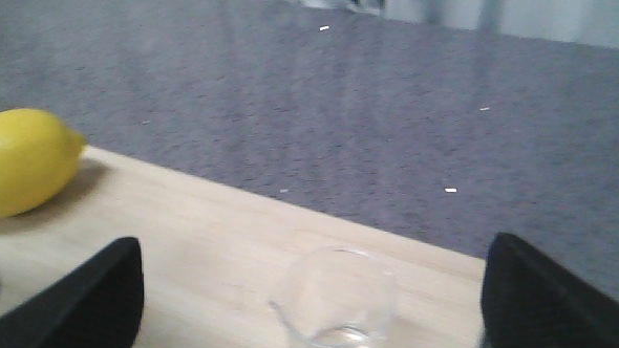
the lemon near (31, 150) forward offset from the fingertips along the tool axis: 198 mm
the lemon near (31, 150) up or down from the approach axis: down
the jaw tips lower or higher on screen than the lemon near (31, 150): lower
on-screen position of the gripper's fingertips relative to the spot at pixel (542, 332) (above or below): above
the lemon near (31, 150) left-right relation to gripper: left
